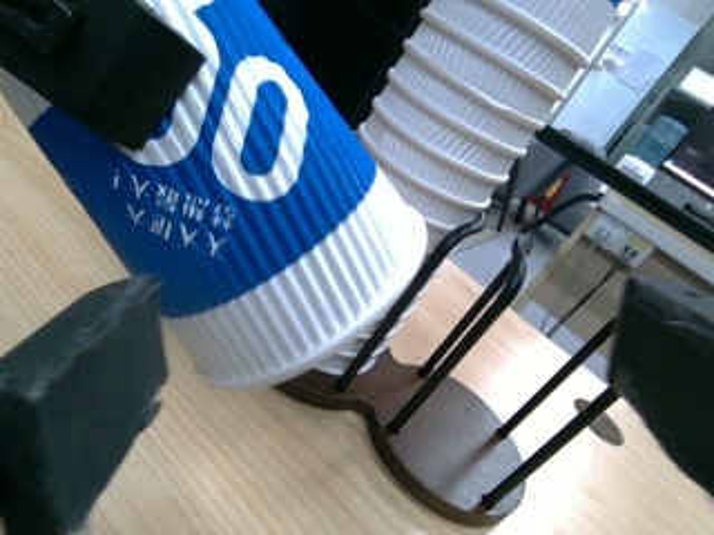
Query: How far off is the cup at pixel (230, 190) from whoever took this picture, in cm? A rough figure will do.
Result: Approximately 9 cm.
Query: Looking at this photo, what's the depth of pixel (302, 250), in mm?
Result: 97 mm, roughly.
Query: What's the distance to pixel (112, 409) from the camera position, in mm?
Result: Maybe 74 mm.
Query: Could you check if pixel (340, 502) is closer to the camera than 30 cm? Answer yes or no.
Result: yes
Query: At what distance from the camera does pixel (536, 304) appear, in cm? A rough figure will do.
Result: Maybe 157 cm.
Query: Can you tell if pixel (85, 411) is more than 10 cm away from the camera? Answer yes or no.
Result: no
